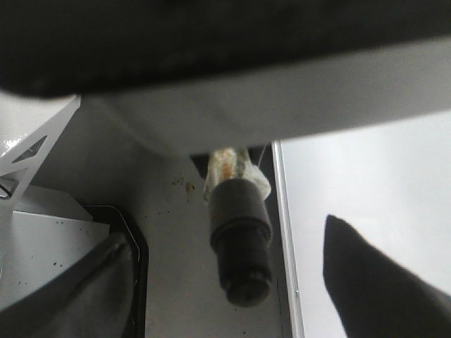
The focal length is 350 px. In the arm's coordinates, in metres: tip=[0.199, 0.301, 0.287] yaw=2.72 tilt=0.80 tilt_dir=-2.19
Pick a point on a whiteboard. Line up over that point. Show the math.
Whiteboard: at (381, 177)
Going straight down, the gripper lands at: (232, 256)
Offset right in the image ≈ 0.215 m
Offset up in the image ≈ 0.122 m
Image right, in the arm's axes = (cos(yaw), sin(yaw)) = (cos(2.72), sin(2.72)) = (-0.912, 0.409)
Image up, in the arm's axes = (-sin(yaw), cos(yaw)) = (-0.409, -0.912)
Move = offset right · image right + offset up · image up = 0.215 · (-0.912, 0.409) + 0.122 · (-0.409, -0.912) = (-0.246, -0.023) m
Target = tip + move = (0.199, 0.301) + (-0.246, -0.023) = (-0.047, 0.278) m
Distance to move = √((-0.246)² + (-0.023)²) = 0.247 m
Lined up to begin with (within 0.02 m)? 0.247 ≥ 0.02, so no
